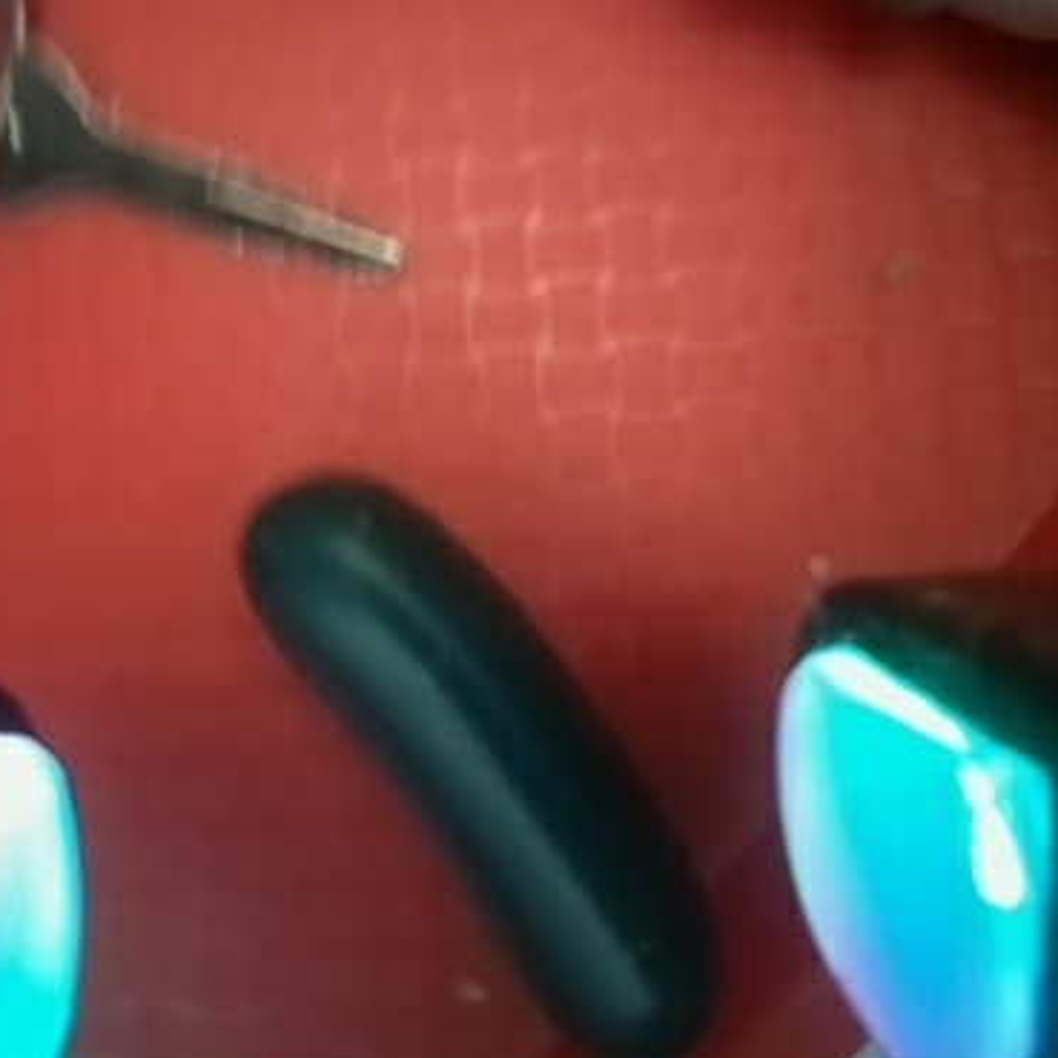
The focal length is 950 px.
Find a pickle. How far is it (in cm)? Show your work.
Pixel: (483, 764)
Opposite edges: (422, 815), (584, 698)
Size in the image = sqrt((584 - 422)^2 + (815 - 698)^2) = 200 px
True size ≈ 2.1 cm
Distance = focal length * true size / size in the image = 950 * 2.1 / 200 = 10.0 cm
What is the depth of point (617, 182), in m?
0.118
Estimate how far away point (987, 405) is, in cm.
11.4
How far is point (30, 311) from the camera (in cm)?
11.9
